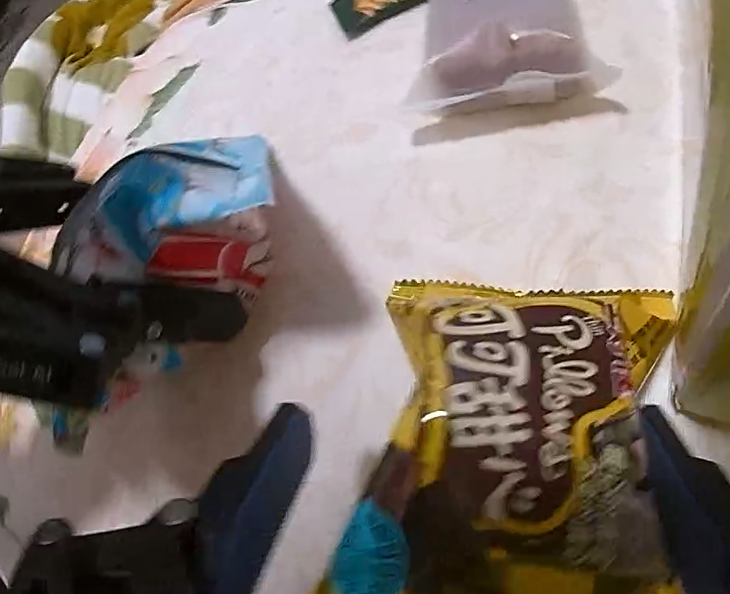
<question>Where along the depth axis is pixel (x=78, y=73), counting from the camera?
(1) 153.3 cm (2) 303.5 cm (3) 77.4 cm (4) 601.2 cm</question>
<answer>3</answer>
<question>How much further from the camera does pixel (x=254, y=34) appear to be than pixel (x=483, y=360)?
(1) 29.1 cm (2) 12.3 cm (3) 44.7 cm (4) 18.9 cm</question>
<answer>4</answer>
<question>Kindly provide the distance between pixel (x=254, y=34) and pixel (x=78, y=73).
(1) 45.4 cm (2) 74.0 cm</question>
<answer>2</answer>
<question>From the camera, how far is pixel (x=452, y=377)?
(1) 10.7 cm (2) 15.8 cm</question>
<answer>1</answer>
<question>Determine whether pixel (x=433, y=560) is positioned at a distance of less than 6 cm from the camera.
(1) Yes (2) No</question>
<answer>2</answer>
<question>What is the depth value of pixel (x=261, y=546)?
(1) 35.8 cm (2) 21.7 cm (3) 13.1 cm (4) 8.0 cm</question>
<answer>4</answer>
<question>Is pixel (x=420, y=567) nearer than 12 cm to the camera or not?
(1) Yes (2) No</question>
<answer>1</answer>
